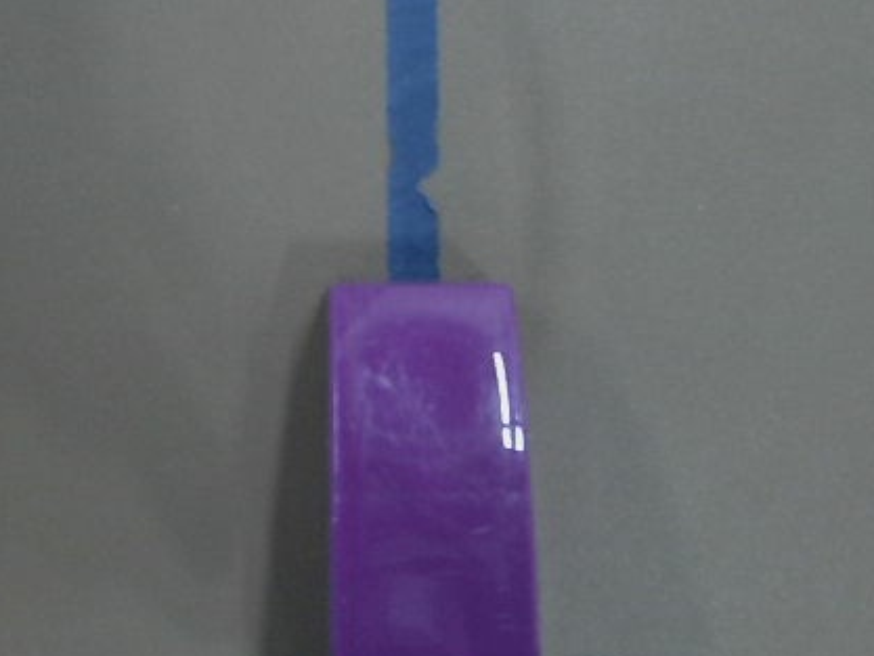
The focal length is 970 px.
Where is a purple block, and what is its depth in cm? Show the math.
Location: (430, 464)
Endpoints: (331, 484), (528, 483)
Span in the image = √((528 - 331)² + (484 - 483)²) = 197 px
Actual span ≈ 3.0 cm
Distance = focal length · actual span / span in the image = 970 · 3.0 / 197 = 14.8 cm
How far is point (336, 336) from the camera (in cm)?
15.6
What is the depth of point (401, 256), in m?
0.183
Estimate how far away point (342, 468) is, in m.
0.150
